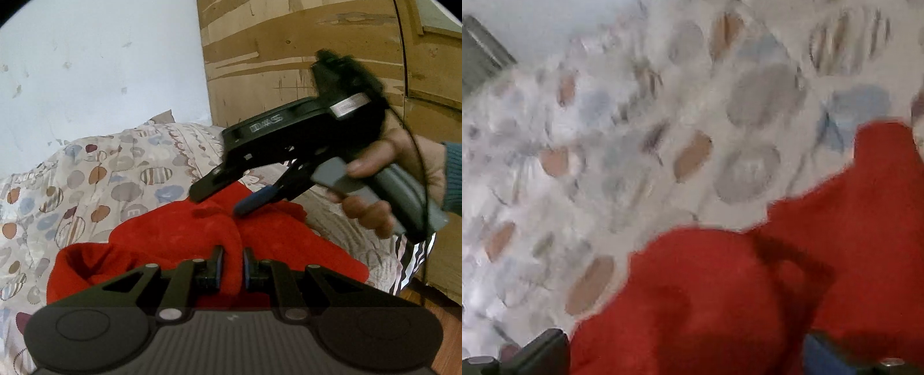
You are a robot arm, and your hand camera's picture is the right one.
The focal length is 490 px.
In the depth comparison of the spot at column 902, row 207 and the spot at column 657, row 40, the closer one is the spot at column 902, row 207.
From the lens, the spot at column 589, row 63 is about 69 centimetres away.
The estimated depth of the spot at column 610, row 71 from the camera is 66 centimetres.
